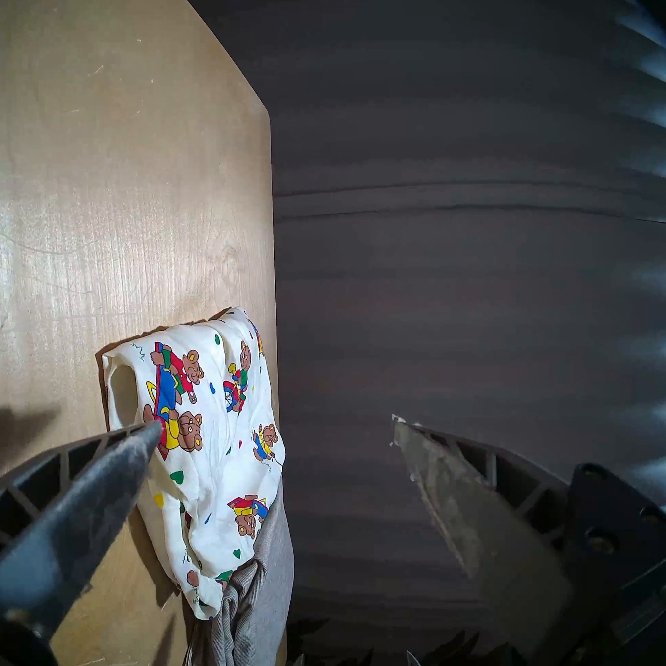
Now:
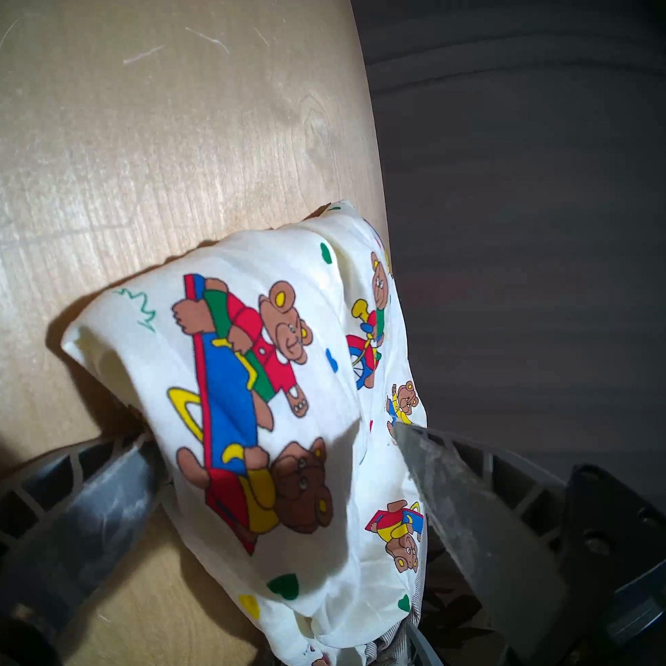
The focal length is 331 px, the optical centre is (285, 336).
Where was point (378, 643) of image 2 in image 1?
[237, 591]
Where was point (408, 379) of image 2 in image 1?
[271, 423]
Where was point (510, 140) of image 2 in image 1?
[385, 267]
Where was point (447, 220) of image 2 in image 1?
[333, 322]
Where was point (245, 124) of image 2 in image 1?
[190, 266]
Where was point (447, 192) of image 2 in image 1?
[335, 301]
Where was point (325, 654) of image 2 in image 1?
[194, 567]
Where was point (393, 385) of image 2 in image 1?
[260, 424]
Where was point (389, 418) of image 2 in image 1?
[255, 445]
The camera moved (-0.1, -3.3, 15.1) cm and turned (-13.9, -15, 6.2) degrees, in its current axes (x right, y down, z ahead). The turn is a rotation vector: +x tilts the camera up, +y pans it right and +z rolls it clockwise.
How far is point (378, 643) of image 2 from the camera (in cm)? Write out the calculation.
In image 1: (237, 591)
Lens distortion: too large to triangulate
Estimated depth ≈ 17.8 cm
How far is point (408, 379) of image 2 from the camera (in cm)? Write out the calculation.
In image 1: (271, 423)
Lens distortion: small
With the camera's turn undone = (271, 423) rotated by (13.9, 15, -6.2) degrees = (363, 338)
Shift in x = 363 - 408 = -45 px
Pixels from centre = 363 - 285 = 78 px
Depth = (focal length × move right - pixels from centre × move ahead) / shift = (331 × (-0.1) - 78 × 15.1) / (-45) = (-33.1 - 1177.8) / (-45) = -1210.9 / (-45) = 26.9 cm
